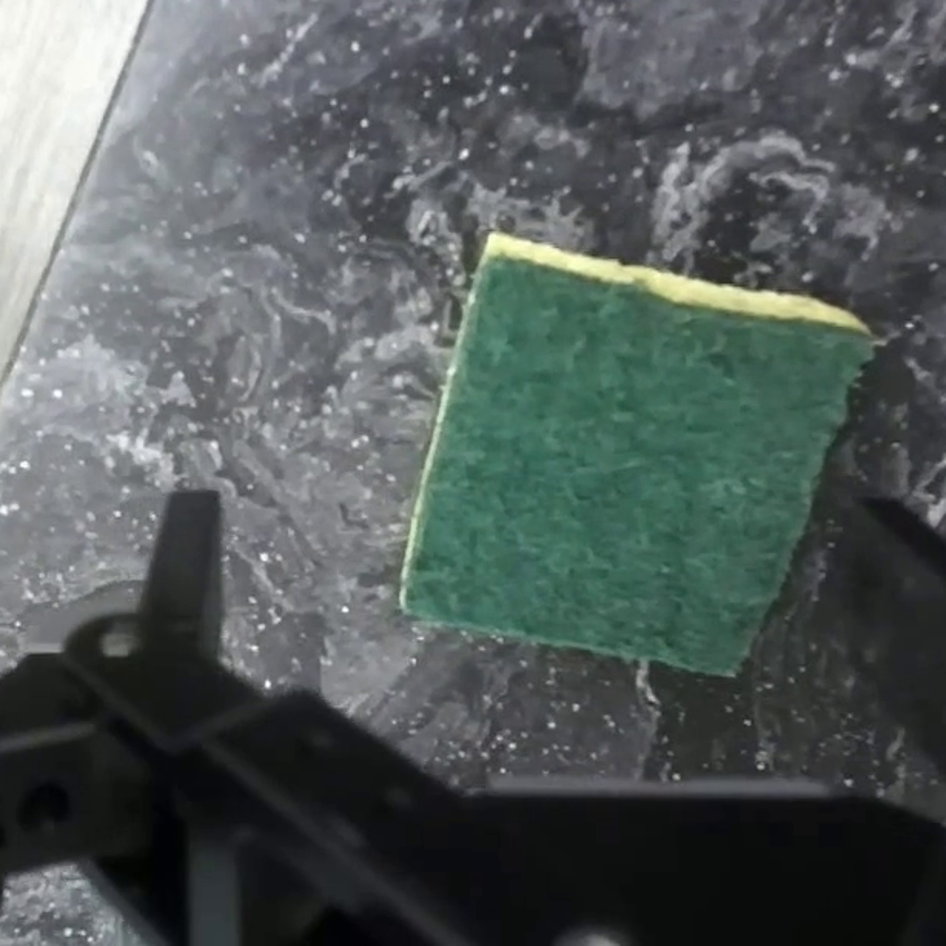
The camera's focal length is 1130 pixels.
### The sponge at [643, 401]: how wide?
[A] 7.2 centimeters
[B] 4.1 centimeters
[A] 7.2 centimeters

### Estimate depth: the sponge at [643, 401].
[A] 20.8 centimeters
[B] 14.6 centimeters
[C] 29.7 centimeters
[A] 20.8 centimeters

